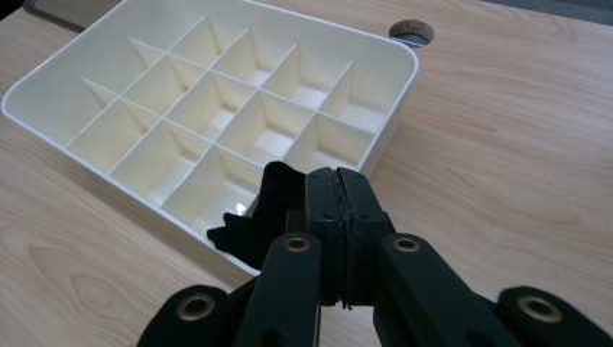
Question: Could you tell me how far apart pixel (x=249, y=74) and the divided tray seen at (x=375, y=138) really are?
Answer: The distance is about 19.9 cm.

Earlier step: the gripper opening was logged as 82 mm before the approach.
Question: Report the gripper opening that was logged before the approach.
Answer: 82 mm

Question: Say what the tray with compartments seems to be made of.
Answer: It seems to be made of plastic.

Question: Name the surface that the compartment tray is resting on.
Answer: A wood-grain tabletop

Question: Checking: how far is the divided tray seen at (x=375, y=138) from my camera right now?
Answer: 19.8 cm from the camera.

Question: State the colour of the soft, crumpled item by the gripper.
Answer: The soft, crumpled item is black.

